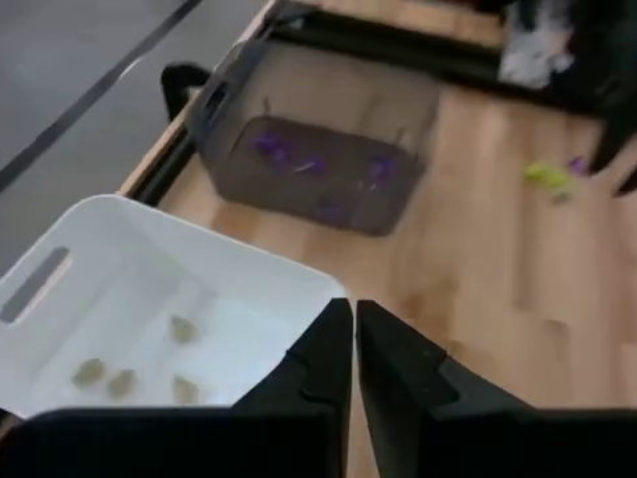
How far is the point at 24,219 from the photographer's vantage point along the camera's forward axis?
139.6 cm

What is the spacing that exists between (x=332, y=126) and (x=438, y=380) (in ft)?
1.347

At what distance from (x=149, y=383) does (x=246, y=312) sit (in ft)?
0.269

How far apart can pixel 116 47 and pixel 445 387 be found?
230.5 centimetres

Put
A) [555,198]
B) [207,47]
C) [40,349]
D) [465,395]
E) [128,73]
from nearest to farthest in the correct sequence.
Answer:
[465,395], [40,349], [555,198], [128,73], [207,47]

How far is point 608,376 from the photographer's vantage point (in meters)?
0.315

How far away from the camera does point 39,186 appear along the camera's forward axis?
1475 mm

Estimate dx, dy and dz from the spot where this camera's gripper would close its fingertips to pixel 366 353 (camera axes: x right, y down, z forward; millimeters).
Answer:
(1, 4, -21)

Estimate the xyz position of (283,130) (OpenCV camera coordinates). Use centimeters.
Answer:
(-3.7, -11.2, 44.6)

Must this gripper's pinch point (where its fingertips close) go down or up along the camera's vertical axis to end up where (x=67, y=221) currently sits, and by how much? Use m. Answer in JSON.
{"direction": "up", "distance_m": 0.032}

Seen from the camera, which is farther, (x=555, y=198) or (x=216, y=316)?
(x=555, y=198)

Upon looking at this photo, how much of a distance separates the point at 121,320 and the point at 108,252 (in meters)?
0.051

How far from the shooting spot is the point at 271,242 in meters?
0.370

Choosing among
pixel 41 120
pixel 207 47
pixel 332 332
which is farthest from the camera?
pixel 207 47

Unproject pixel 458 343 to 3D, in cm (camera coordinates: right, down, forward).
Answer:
(10.6, 7.9, 32.5)

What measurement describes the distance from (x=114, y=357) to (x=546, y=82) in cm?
51.6

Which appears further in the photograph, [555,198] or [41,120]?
[41,120]

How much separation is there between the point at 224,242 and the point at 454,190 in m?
0.242

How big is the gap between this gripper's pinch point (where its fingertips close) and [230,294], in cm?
23.0

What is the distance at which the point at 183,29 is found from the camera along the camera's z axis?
6.771 ft

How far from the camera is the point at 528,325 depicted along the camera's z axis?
336 millimetres

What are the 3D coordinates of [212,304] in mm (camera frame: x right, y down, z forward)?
(-81, 50, 328)

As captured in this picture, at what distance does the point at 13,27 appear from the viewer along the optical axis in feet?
6.591

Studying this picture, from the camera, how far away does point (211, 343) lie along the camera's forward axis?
31.1cm

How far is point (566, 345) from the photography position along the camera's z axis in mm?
328

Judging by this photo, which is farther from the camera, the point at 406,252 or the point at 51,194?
the point at 51,194

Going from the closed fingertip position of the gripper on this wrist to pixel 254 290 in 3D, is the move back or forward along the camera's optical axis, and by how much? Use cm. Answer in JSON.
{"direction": "forward", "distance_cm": 19.6}
